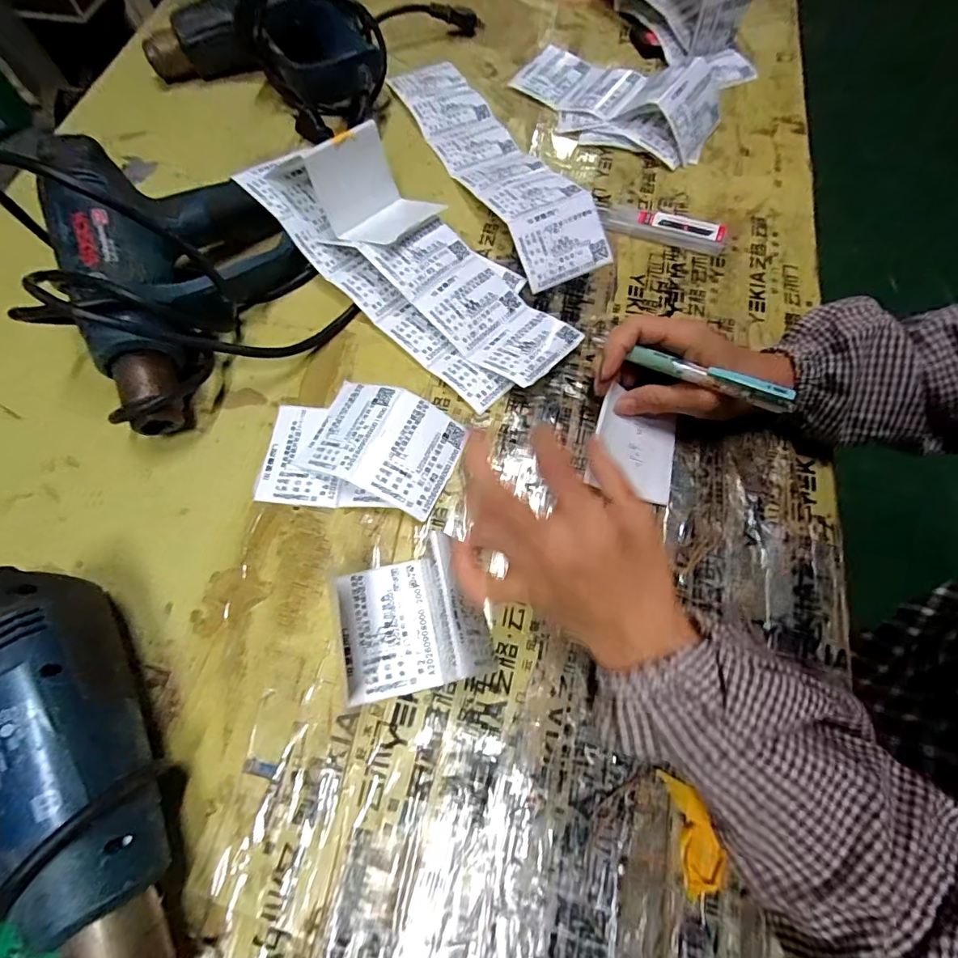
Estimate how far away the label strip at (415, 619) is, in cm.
29.1
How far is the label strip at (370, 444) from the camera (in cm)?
35.7
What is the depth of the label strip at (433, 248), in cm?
39.8
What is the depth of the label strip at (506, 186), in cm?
47.5
